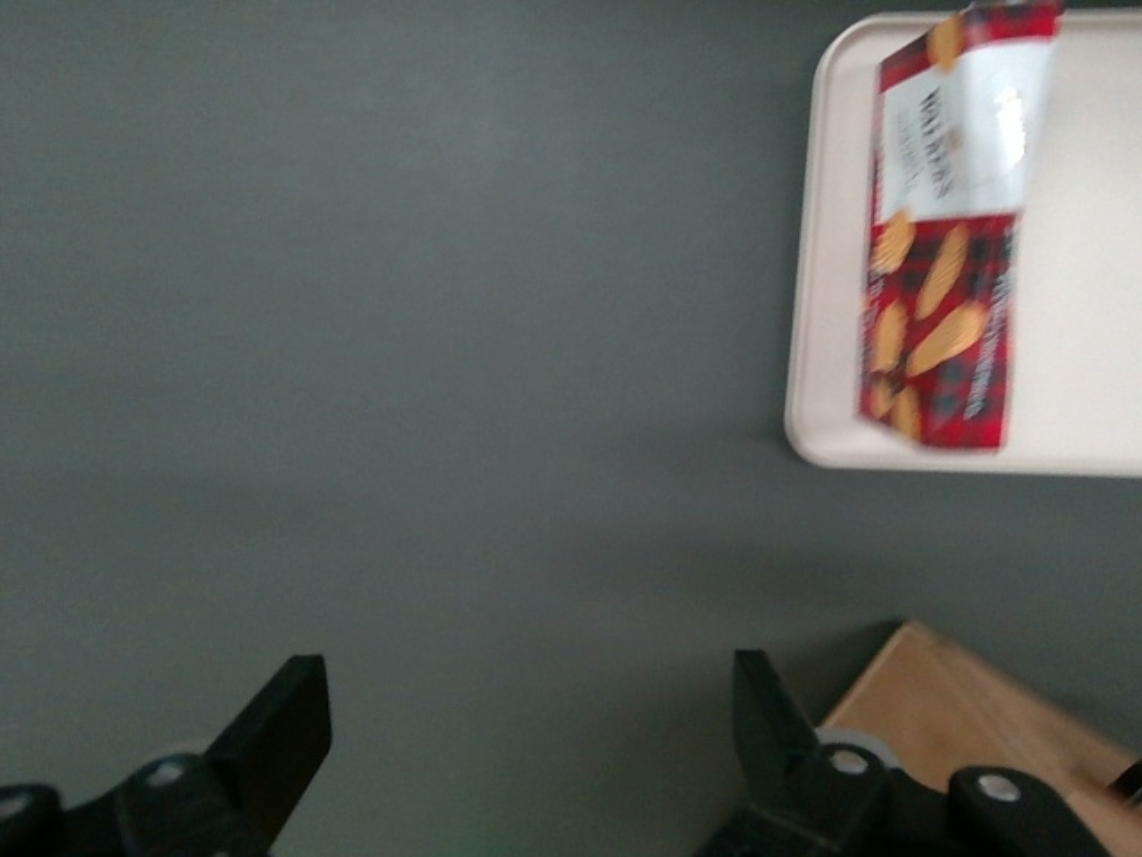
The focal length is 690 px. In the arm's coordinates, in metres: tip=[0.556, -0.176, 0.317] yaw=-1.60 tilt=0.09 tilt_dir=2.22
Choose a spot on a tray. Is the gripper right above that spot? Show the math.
Tray: pixel (812, 268)
Spot straight below the gripper: (588, 412)
Error right in the picture ~ 0.141 m
Error up in the picture ~ 0.093 m
Picture right, in the arm's axes = (cos(yaw), sin(yaw)) = (cos(-1.60), sin(-1.60)) = (-0.029, -1.000)
Picture up, in the arm's axes = (-sin(yaw), cos(yaw)) = (1.000, -0.029)
Move = error right * picture right + error up * picture up = 0.141 * (-0.029, -1.000) + 0.093 * (1.000, -0.029) = (0.089, -0.144) m
Goal = tip + move = (0.556, -0.176) + (0.089, -0.144) = (0.645, -0.320) m
Distance to move = sqrt(0.089**2 + (-0.144)**2) = 0.169 m
Lined up (within 0.02 m)? 0.169 >= 0.02, so no
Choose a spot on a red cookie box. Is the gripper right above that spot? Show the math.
Red cookie box: pixel (946, 234)
Spot straight below the gripper: (588, 412)
Error right in the picture ~ 0.184 m
Error up in the picture ~ 0.108 m
Picture right, in the arm's axes = (cos(yaw), sin(yaw)) = (cos(-1.60), sin(-1.60)) = (-0.029, -1.000)
Picture up, in the arm's axes = (-sin(yaw), cos(yaw)) = (1.000, -0.029)
Move = error right * picture right + error up * picture up = 0.184 * (-0.029, -1.000) + 0.108 * (1.000, -0.029) = (0.103, -0.187) m
Goal = tip + move = (0.556, -0.176) + (0.103, -0.187) = (0.659, -0.363) m
Distance to move = sqrt(0.103**2 + (-0.187)**2) = 0.213 m
Lined up (within 0.02 m)? 0.213 >= 0.02, so no
